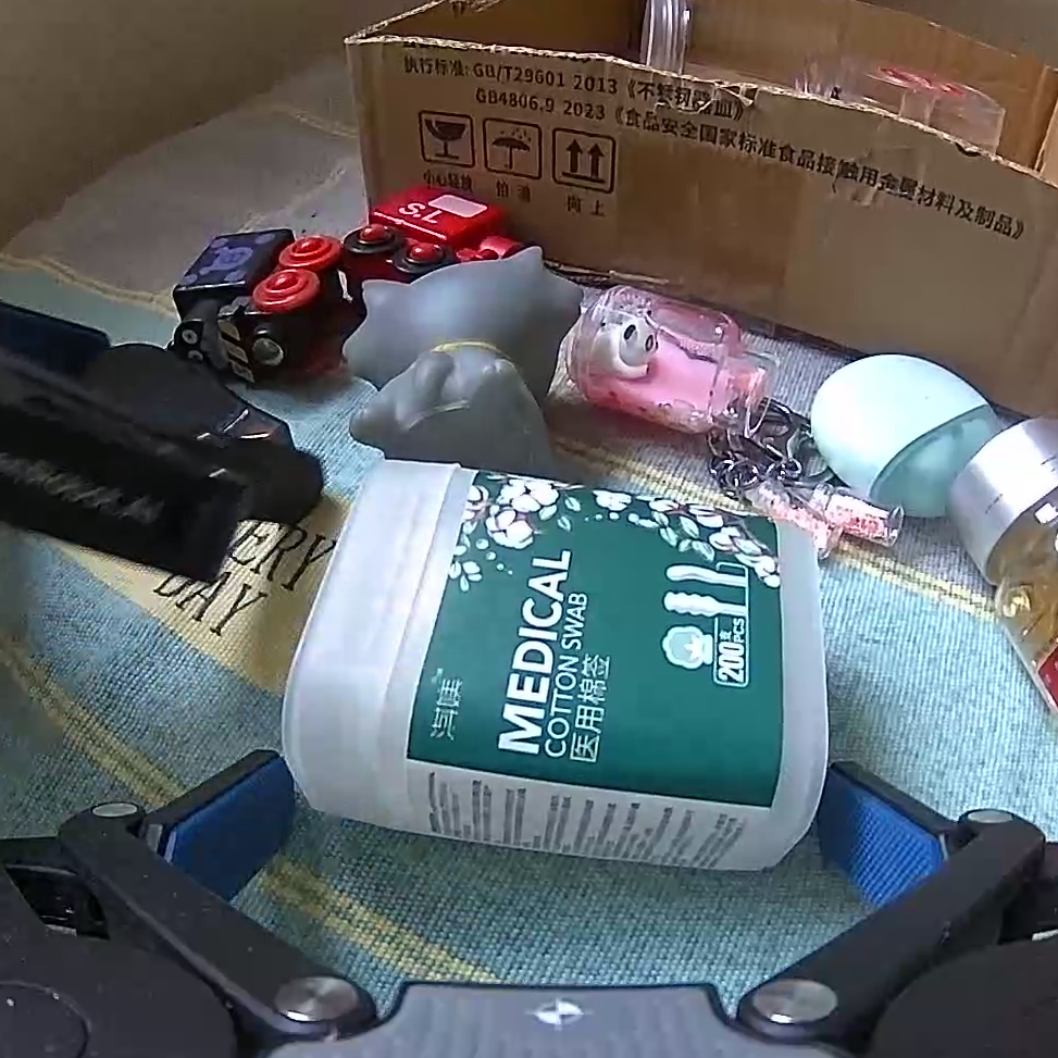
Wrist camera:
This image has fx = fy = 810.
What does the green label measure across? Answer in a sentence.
The width across the green label works out to 0.054 metres.
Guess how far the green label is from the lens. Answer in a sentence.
The camera sees the green label at a depth of 0.123 metres.
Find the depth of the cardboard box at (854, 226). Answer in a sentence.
The distance from the camera to the cardboard box at (854, 226) comes out to 0.198 metres.
